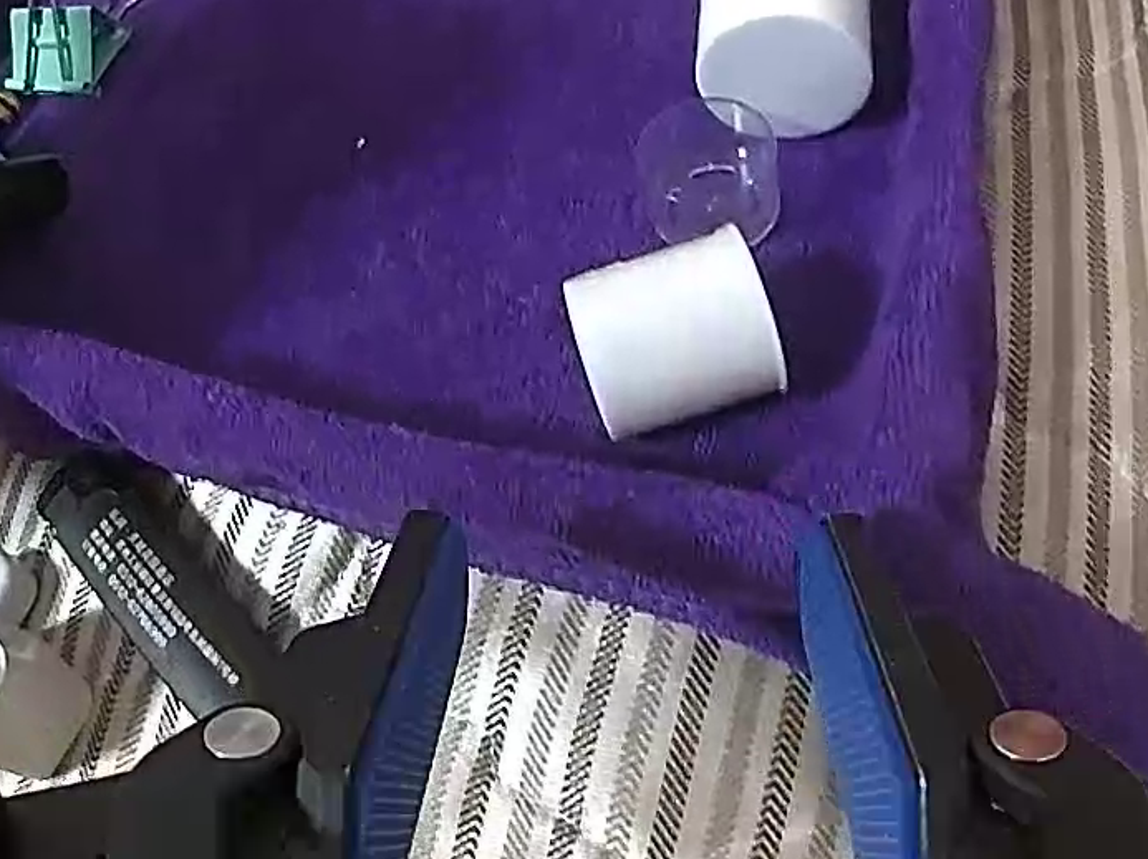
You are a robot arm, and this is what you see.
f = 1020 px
**Question:** How far back from the lens is the thing at pixel (151, 590), in mm? No need to be exact. Number only.
**Answer:** 170

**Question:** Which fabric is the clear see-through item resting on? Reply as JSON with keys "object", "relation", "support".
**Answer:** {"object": "clear see-through item", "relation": "on", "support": "purple fabric"}

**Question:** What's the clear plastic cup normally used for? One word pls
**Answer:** Drinking

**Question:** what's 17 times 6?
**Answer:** It's 102

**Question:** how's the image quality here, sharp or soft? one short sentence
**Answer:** It's a bit soft and grainy, but the main objects are easy to make out.

**Question:** Test: the white cylinder at pixel (676, 328) width greater than 60 millimeters?
**Answer:** no

